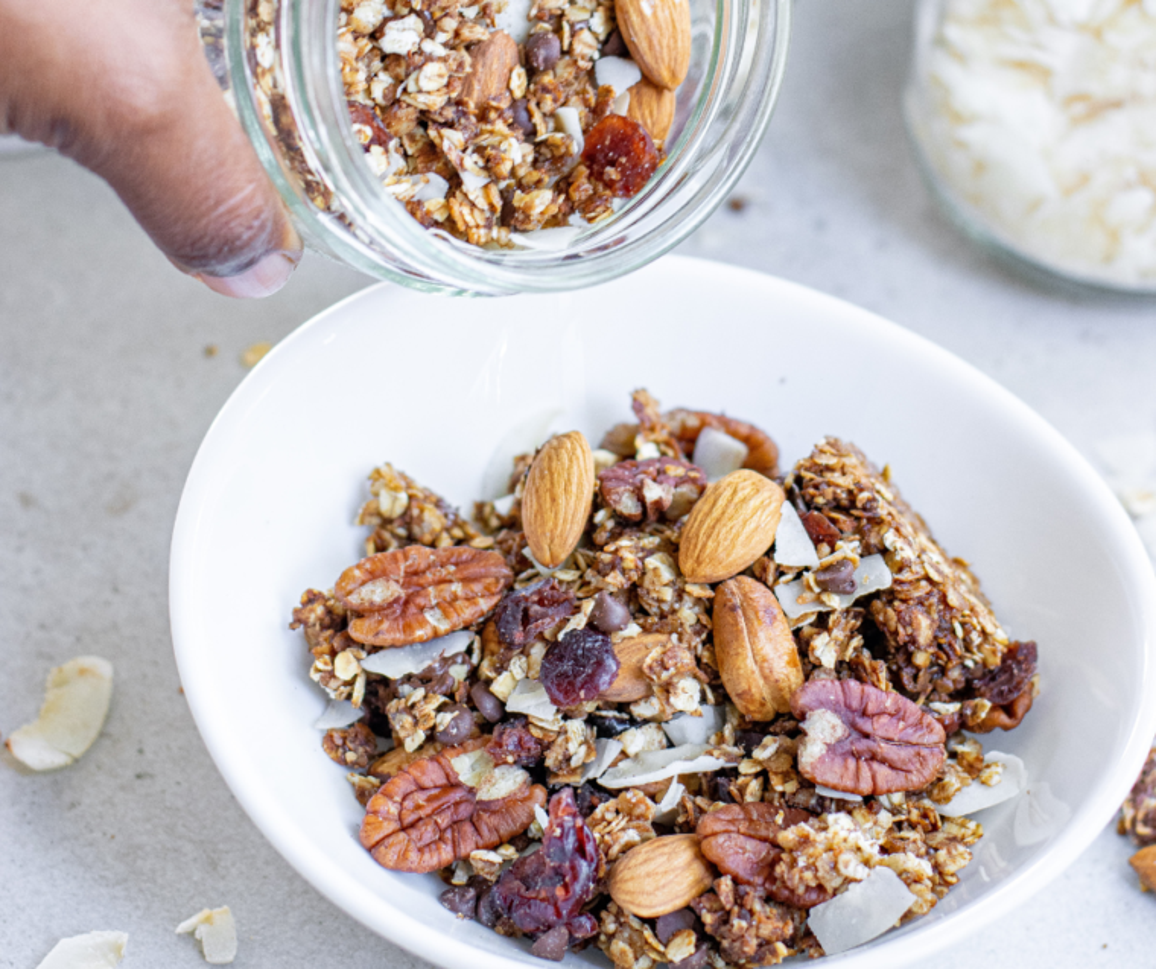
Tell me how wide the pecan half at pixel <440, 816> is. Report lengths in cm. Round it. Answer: My estimate is 2 centimeters.
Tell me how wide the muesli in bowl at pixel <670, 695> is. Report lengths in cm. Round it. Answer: My estimate is 12 centimeters.
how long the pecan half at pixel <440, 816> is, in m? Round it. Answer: close to 0.03 meters
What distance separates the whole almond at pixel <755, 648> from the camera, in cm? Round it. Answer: The camera is 26 centimeters from the whole almond at pixel <755, 648>.
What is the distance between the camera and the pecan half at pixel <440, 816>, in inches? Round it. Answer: Around 10 inches.
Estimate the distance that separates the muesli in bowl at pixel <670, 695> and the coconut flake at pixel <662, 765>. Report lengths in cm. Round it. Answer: 1 centimeter or so.
